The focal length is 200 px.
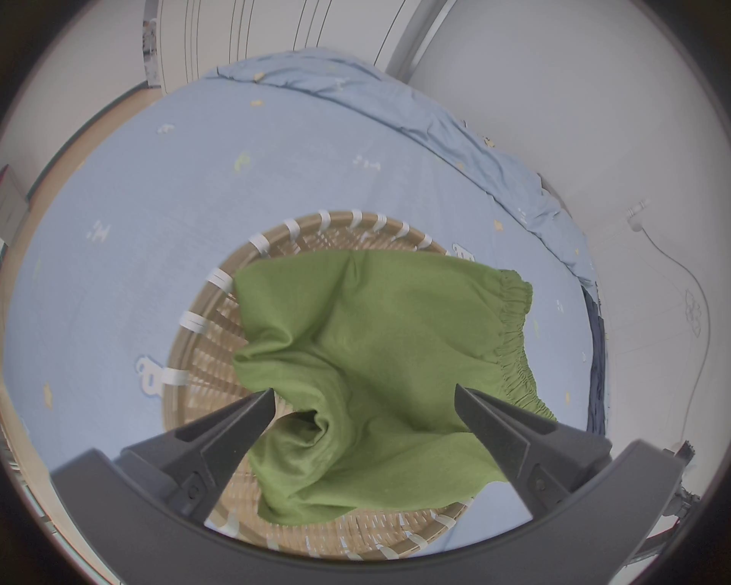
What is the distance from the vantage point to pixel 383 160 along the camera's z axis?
32.6cm

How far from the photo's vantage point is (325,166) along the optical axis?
27.3 centimetres

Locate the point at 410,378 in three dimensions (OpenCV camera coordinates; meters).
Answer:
(0.032, 0.058, 0.126)

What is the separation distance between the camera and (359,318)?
0.441 feet

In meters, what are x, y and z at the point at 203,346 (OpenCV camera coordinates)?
(-0.091, 0.030, 0.090)

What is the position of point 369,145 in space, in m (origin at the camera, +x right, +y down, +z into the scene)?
(0.010, -0.290, 0.333)

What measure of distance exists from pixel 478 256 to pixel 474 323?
24.4 centimetres

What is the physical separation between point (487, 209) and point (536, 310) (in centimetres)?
25.9

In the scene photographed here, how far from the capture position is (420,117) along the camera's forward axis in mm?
385

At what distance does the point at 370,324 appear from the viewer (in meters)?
0.13

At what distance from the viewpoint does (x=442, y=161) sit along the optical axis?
41.5 cm

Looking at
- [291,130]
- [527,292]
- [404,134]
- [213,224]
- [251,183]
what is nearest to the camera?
[527,292]

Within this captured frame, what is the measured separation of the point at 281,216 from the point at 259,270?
5.63 inches

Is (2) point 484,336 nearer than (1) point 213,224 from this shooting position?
Yes

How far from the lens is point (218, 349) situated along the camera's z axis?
10.1cm

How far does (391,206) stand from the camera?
0.935 feet

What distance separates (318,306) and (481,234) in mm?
369

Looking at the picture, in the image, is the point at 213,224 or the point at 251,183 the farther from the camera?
the point at 251,183

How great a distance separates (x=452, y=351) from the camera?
0.423ft

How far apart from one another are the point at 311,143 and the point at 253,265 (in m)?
0.30

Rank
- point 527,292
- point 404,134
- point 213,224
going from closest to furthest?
point 527,292 → point 213,224 → point 404,134

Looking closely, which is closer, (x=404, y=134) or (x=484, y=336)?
(x=484, y=336)

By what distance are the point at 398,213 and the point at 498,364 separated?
240mm
